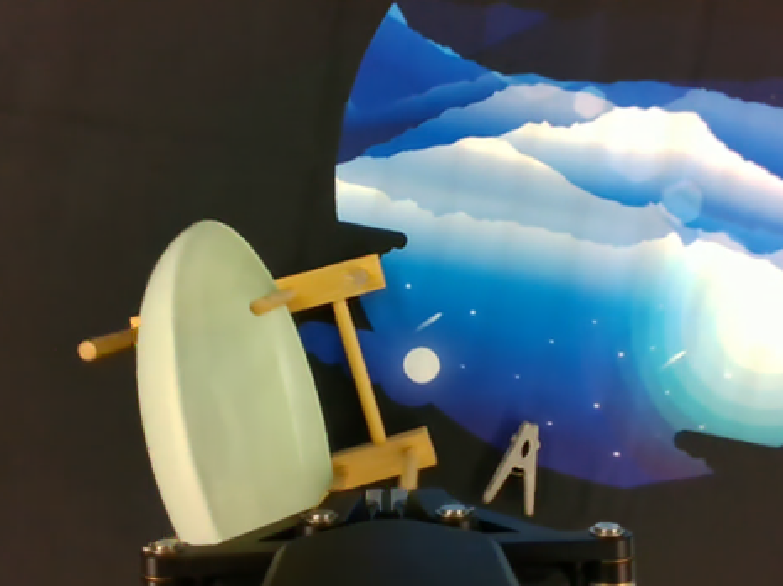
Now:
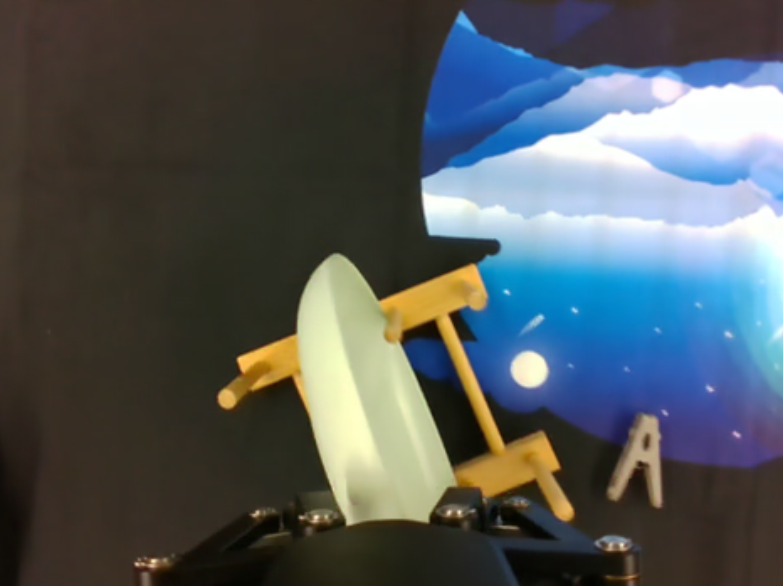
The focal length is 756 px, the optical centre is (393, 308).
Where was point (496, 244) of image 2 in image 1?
[403, 237]
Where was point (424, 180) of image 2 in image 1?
[339, 166]
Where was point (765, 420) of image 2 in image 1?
[648, 444]
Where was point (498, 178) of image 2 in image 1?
[413, 173]
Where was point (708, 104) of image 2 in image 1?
[629, 125]
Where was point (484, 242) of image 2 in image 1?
[391, 234]
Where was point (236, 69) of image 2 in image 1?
[168, 34]
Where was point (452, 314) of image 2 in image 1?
[350, 301]
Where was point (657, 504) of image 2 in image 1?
[529, 512]
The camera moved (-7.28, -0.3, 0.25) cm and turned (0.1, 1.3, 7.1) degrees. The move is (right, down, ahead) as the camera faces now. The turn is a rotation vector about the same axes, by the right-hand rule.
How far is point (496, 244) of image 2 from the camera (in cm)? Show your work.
Match in image 1: (403, 237)
Lens distortion: small
With the camera's turn undone = (403, 237) rotated by (-0.1, -1.3, -7.1) degrees = (377, 239)
Parallax in x = 377 - 496 = -119 px
Pixels from centre = 377 - 393 = -16 px
Depth = (focal length * move right - pixels from centre * move ahead) / parallax = (756 * (-7.28) - (-16) * 0.25) / (-119) = (-5503.68 - (-4)) / (-119) = -5499.68 / (-119) = 46.2 cm
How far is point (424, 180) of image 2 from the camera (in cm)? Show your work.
Match in image 1: (339, 166)
Lens distortion: small
With the camera's turn undone = (339, 166) rotated by (-0.1, -1.3, -7.1) degrees = (305, 176)
Parallax in x = 305 - 424 = -119 px
Pixels from centre = 305 - 393 = -88 px
Depth = (focal length * move right - pixels from centre * move ahead) / parallax = (756 * (-7.28) - (-88) * 0.25) / (-119) = (-5503.68 - (-22)) / (-119) = -5481.68 / (-119) = 46.1 cm
